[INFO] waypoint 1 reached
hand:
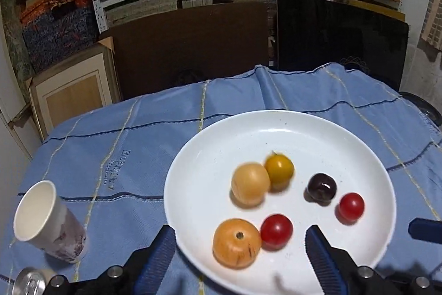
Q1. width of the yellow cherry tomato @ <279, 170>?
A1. That'd be about 2.9 cm.

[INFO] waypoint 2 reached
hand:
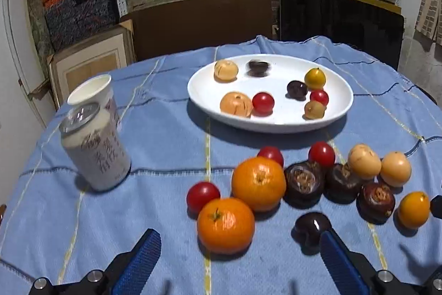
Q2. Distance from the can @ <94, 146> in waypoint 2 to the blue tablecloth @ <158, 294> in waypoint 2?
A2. They're about 14.9 cm apart.

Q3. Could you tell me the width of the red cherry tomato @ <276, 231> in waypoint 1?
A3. Roughly 3.0 cm.

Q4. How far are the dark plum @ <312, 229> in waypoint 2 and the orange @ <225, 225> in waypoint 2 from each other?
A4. It's about 6.8 cm.

